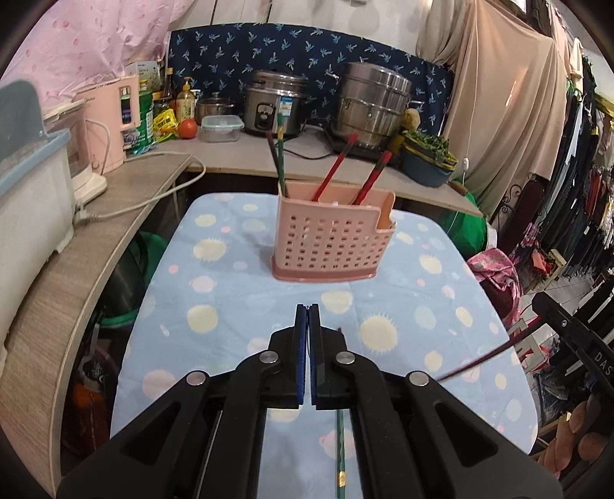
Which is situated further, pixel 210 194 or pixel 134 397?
pixel 210 194

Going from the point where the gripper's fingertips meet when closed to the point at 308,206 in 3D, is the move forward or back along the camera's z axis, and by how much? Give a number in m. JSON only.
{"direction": "forward", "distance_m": 0.164}

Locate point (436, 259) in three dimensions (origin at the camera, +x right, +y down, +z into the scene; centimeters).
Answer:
(30.0, 2.5, 49.3)

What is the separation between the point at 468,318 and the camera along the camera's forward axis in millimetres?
368

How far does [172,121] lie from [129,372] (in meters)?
0.874

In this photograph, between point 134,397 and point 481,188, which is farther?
point 481,188

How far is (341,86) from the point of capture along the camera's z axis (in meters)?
0.712

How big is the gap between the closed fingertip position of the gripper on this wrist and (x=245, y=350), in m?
0.193

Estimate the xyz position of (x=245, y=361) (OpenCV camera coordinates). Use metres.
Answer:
(-0.022, 0.040, 0.076)

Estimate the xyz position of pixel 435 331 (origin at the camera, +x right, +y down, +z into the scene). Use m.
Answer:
(0.215, 0.140, 0.339)

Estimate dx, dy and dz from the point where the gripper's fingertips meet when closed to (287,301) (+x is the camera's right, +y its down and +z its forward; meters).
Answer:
(-0.030, 0.044, 0.217)

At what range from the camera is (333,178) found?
0.640m

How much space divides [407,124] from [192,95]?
3.040 feet

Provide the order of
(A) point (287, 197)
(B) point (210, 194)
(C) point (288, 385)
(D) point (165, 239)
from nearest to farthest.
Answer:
(C) point (288, 385) → (A) point (287, 197) → (B) point (210, 194) → (D) point (165, 239)

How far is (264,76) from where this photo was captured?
678 millimetres

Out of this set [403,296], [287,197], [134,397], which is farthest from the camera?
[403,296]

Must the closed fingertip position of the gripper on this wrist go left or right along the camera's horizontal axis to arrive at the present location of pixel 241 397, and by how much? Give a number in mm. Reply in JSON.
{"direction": "left", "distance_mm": 20}

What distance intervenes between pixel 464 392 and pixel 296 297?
316mm

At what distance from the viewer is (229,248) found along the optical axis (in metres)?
0.411

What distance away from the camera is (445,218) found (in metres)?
0.937

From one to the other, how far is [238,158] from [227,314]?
49.3cm

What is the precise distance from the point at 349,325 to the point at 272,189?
1.528ft

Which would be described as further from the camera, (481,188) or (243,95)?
(481,188)

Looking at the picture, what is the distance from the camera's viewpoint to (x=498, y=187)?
103.2cm

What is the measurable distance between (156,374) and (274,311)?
191 mm

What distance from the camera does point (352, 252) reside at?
1.184ft

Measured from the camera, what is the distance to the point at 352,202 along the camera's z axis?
0.370m
